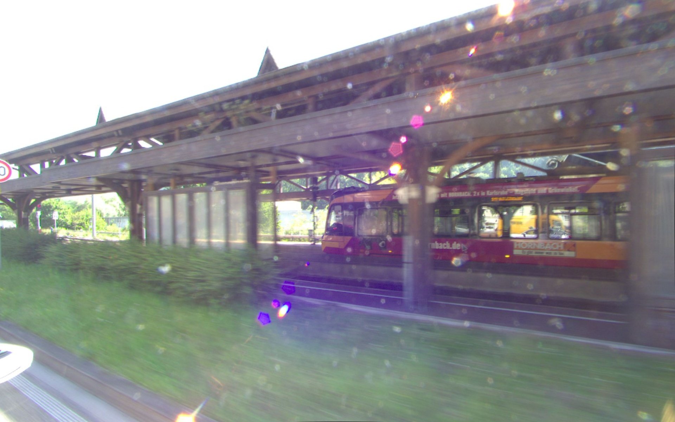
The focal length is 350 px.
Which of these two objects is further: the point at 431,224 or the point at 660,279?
the point at 431,224

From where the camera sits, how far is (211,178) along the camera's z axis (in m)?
9.59

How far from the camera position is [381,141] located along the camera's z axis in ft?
20.7

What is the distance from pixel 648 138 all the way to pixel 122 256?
886 centimetres

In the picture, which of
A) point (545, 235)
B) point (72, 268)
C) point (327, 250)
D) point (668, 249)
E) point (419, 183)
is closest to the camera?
point (668, 249)

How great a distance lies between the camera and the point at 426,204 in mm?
6612

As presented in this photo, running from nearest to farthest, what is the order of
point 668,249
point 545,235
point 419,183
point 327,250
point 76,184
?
point 668,249 → point 419,183 → point 545,235 → point 76,184 → point 327,250

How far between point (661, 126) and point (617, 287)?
5431mm

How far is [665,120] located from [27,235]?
1513cm

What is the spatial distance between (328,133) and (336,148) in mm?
956

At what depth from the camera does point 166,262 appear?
6.28m

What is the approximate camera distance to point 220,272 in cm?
544

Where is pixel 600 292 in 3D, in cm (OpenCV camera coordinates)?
(704, 194, 926)

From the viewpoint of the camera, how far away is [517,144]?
6893 millimetres

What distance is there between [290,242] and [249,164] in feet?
50.4

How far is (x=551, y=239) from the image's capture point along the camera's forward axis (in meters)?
12.1

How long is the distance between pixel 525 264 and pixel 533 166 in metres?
7.55

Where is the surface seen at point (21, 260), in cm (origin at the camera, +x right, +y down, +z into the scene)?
(-955, 125, 1041)

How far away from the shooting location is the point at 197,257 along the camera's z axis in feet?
20.4

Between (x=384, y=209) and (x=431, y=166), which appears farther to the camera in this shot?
(x=384, y=209)

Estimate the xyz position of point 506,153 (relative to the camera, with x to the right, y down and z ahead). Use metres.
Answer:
(3.48, -1.27, 7.12)

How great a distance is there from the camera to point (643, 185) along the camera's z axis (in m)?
3.90
